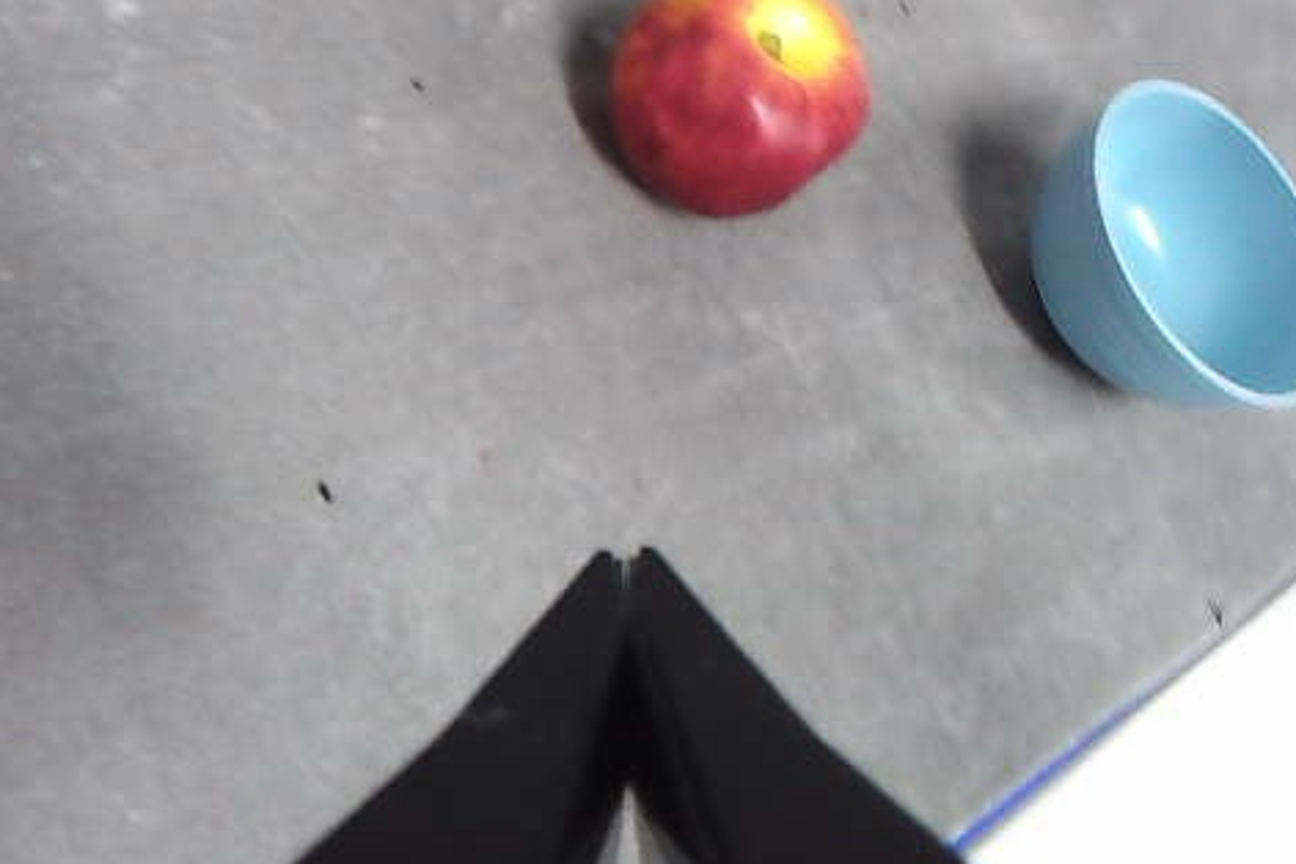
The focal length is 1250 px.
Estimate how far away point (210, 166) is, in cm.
32.2
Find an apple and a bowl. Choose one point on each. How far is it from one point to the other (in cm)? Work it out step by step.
Apple: pixel (738, 83), depth ~ 35.7 cm
Bowl: pixel (1187, 246), depth ~ 49.6 cm
Difference in the image plane ~ 19.4 cm
Depth difference = 49.6 - 35.7 = 13.9 cm
Total distance = sqrt(difference in the image plane**2 + depth difference**2) = sqrt(19.4**2 + 13.9**2) = 23.9 cm
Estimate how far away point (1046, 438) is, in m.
0.441
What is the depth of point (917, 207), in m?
0.453
